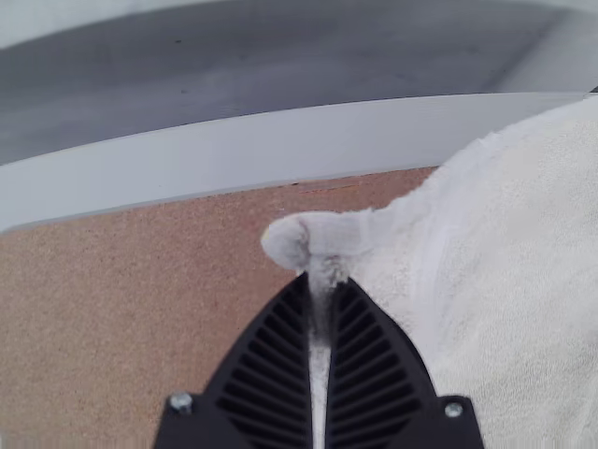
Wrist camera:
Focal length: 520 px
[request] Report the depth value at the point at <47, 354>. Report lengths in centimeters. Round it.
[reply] Around 25 cm.
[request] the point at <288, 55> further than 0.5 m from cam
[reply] Yes.
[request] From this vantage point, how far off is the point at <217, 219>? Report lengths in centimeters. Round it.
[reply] Around 29 cm.
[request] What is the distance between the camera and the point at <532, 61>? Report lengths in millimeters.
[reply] Around 825 mm.
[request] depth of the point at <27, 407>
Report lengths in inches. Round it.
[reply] Around 9 in.
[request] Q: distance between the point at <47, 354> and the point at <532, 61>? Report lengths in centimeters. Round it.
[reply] Around 88 cm.
